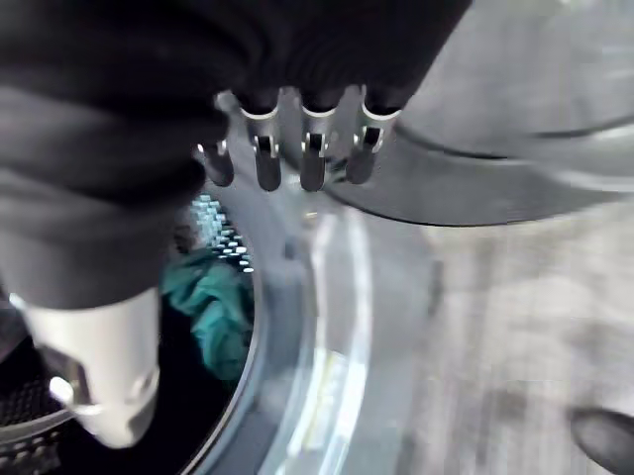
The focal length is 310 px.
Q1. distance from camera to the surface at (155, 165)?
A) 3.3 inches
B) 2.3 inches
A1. B

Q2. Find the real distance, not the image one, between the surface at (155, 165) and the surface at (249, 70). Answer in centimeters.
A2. 2.7 centimeters

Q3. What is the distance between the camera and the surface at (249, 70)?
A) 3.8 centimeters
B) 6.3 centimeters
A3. B

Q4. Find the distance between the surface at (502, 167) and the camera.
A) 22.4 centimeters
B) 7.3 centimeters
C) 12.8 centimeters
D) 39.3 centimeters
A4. A

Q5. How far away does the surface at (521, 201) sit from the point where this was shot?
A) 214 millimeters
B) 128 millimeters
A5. A

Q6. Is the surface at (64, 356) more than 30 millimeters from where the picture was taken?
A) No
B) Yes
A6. B

